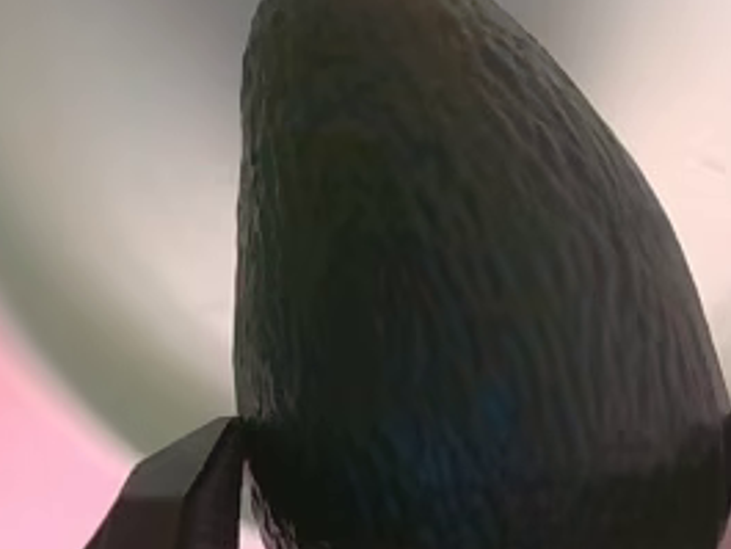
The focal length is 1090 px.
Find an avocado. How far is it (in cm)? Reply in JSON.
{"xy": [481, 379], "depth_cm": 11.1}
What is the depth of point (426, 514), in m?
0.12
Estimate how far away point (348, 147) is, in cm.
11.6
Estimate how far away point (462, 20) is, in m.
0.12
